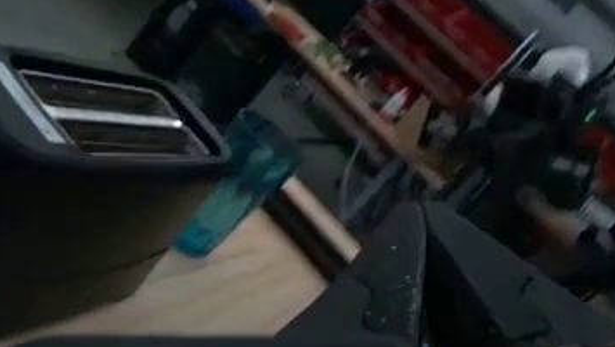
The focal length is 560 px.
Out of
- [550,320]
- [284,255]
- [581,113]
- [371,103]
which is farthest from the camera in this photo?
[371,103]

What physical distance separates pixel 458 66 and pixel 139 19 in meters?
2.301

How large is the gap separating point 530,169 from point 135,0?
388.1 cm

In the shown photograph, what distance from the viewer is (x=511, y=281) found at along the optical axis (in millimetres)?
70

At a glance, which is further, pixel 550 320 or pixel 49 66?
pixel 49 66

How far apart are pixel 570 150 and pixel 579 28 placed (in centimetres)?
424.3

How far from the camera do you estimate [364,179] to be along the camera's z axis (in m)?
3.733

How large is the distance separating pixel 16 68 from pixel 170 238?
182mm

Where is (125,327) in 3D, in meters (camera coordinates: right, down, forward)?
(-0.150, 0.128, 0.501)

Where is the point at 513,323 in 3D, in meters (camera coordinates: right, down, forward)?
(0.023, 0.016, 0.061)

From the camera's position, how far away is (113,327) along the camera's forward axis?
0.492 m

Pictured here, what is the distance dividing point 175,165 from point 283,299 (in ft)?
1.067

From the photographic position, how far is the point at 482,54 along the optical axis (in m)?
4.136

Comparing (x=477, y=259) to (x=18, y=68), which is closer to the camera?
(x=477, y=259)

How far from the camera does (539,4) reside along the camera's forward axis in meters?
4.236

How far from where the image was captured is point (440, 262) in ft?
0.272

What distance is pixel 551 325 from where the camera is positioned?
0.195 feet

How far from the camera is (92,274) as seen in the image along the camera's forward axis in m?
0.443

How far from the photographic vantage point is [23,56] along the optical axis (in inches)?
15.21

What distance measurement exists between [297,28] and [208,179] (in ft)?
8.666

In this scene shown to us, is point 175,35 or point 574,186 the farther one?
point 175,35

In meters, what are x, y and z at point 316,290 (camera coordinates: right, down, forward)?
(0.014, 0.157, 0.773)

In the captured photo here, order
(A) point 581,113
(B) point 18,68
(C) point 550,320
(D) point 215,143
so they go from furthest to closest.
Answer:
(A) point 581,113, (D) point 215,143, (B) point 18,68, (C) point 550,320
